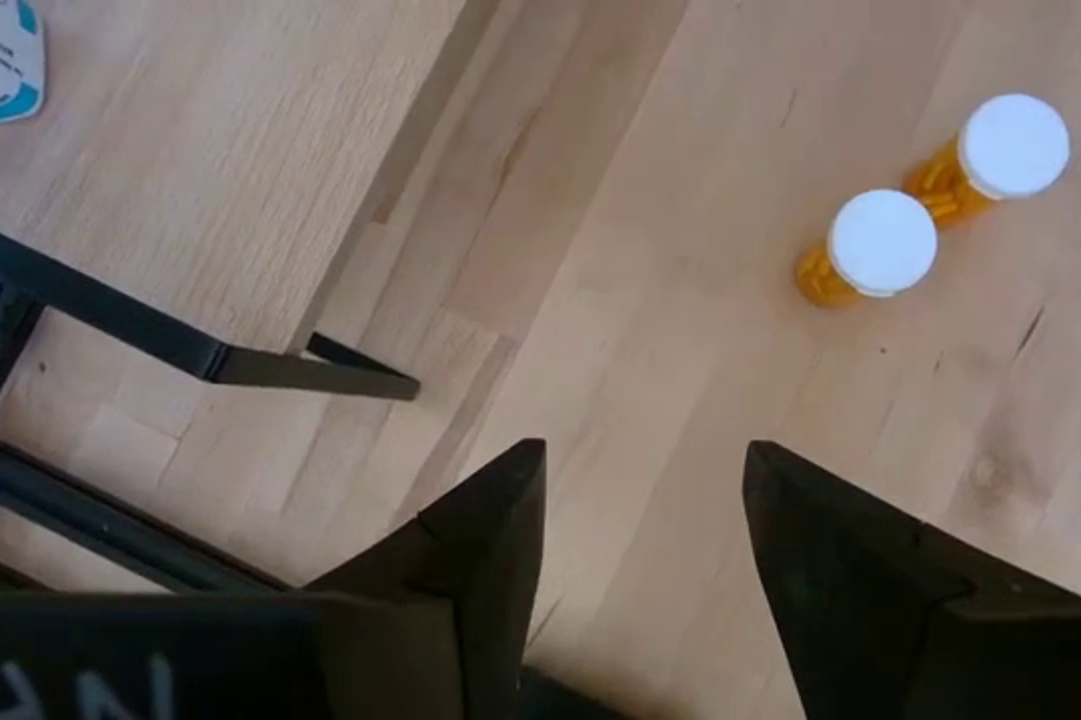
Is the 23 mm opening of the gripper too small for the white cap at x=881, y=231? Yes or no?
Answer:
Yes.
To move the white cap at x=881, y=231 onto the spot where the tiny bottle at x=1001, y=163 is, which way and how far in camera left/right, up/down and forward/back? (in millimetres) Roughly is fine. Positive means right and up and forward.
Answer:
[54, 30, 4]
